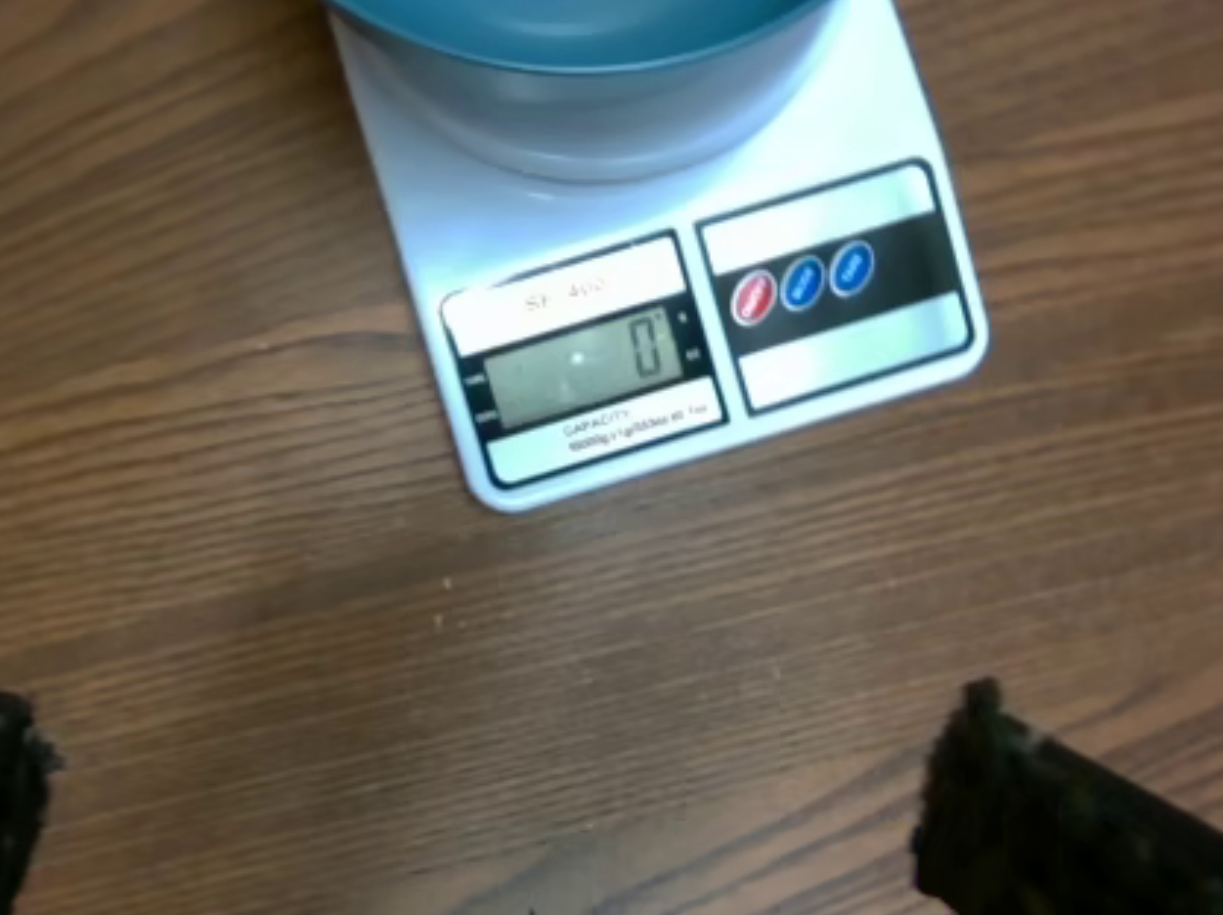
**Question:** Wider than 4 centimetres? I mean the display. Reply YES or NO.
**Answer:** NO.

**Question:** What is the depth value of the scale? Tell me briefly.
**Answer:** Its depth is about 26.1 centimetres.

**Question:** Between the scale seen at [670, 312] and the display seen at [593, 365], what's the distance? Tell me briefly.
**Answer:** Estimated: 2.5 centimetres.

**Question:** What's the camera's distance to the display? Tell me briefly.
**Answer:** Approximately 26.1 centimetres.

